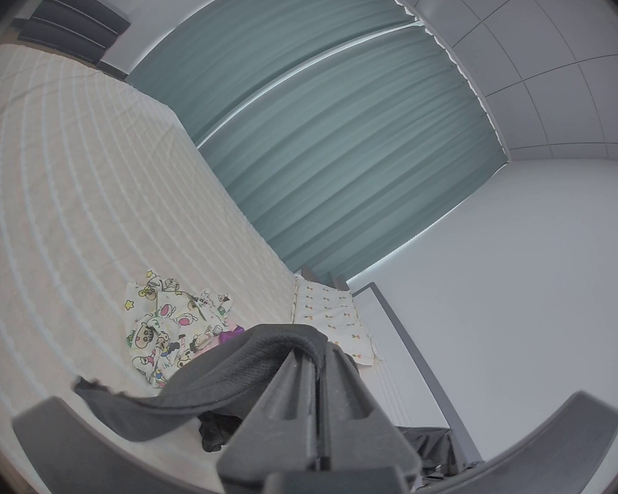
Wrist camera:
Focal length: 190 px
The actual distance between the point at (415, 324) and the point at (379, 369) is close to 0.30 m.
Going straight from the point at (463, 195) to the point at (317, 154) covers 1.46 m.
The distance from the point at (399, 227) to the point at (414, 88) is 1.32 m.
